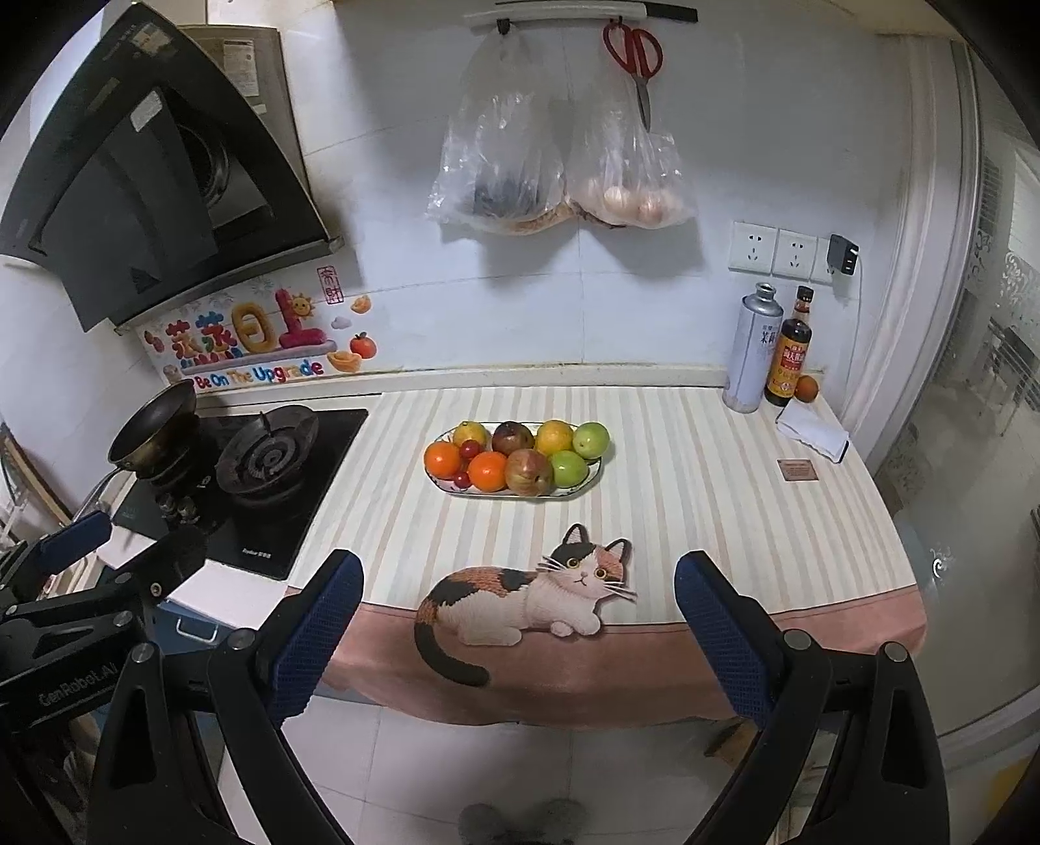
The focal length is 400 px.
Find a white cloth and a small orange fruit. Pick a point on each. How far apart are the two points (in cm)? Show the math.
White cloth: at (796, 420), depth ~ 62.5 cm
Small orange fruit: at (485, 470), depth ~ 57.6 cm
Gap in the image plane ~ 57.7 cm
Depth gap = 62.5 - 57.6 = 4.9 cm
Straight-line distance = sqrt(gap in the image plane**2 + depth gap**2) = sqrt(57.7**2 + 4.9**2) = 57.9 cm
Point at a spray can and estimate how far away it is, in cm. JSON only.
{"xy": [760, 315], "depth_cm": 55.0}
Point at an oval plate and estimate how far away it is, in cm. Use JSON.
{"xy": [442, 482], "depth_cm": 61.0}
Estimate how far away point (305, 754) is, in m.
0.86
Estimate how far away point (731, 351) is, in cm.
69.8
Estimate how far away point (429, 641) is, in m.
0.45
